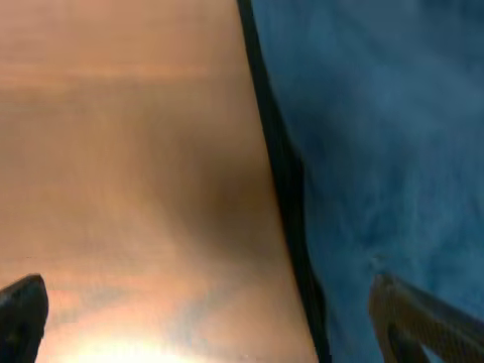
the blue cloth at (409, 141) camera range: 26 cm
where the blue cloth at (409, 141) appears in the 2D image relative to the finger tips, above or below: Above
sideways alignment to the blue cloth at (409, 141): Right 16 cm
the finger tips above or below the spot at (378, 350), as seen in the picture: Above
